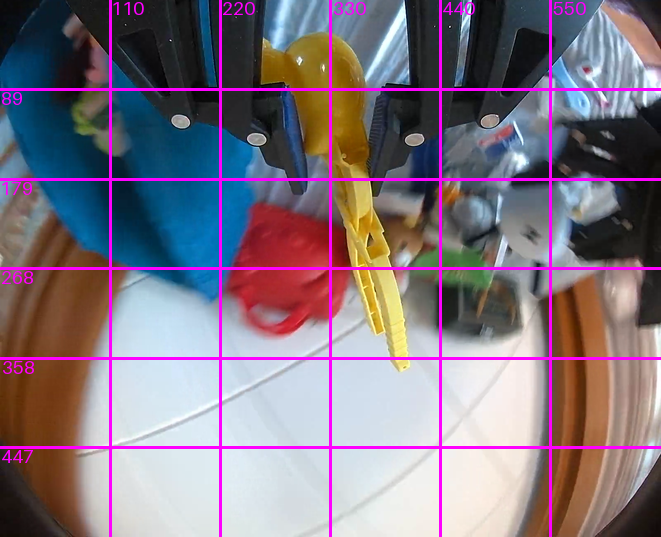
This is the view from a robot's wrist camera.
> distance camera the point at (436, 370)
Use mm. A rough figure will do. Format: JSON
{"answer_mm": 604}
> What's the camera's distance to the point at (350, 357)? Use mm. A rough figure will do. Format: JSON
{"answer_mm": 595}
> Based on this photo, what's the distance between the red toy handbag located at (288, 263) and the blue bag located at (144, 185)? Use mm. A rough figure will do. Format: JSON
{"answer_mm": 352}
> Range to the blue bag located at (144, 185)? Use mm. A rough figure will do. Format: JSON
{"answer_mm": 183}
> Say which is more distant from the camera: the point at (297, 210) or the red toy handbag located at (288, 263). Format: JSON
{"answer": "point at (297, 210)"}
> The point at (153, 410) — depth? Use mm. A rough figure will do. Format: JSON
{"answer_mm": 386}
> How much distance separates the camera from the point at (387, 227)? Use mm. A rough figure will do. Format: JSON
{"answer_mm": 527}
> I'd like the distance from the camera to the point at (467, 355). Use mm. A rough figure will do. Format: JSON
{"answer_mm": 637}
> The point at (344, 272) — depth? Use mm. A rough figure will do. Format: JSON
{"answer_mm": 556}
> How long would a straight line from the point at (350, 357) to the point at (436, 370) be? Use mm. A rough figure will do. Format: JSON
{"answer_mm": 242}
